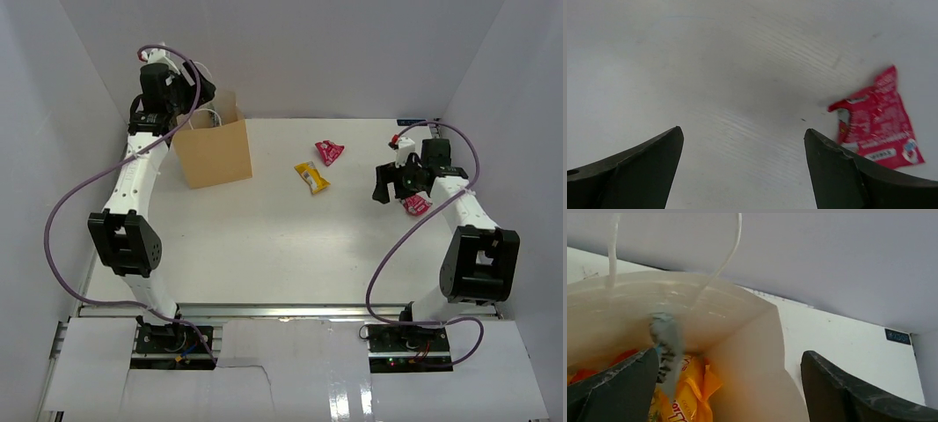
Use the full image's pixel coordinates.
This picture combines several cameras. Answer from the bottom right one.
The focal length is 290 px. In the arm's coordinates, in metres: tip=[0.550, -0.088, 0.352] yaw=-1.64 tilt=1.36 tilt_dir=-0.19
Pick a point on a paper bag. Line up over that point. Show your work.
Paper bag: pixel (758, 365)
Going straight down, the gripper lands at: (620, 420)
Gap right in the picture ≈ 0.082 m
Gap up in the picture ≈ 0.033 m
Picture right, in the arm's axes = (cos(yaw), sin(yaw)) = (cos(-1.64), sin(-1.64)) = (-0.069, -0.998)
Picture up, in the arm's axes = (-sin(yaw), cos(yaw)) = (0.998, -0.069)
Move = gap right × picture right + gap up × picture up = 0.082 × (-0.069, -0.998) + 0.033 × (0.998, -0.069) = (0.027, -0.084) m
New position = tip + move = (0.550, -0.088) + (0.027, -0.084) = (0.577, -0.172) m
Distance to move = √(0.027² + (-0.084)²) = 0.088 m
Lined up before the move (within 0.02 m)? 0.088 ≥ 0.02, so no
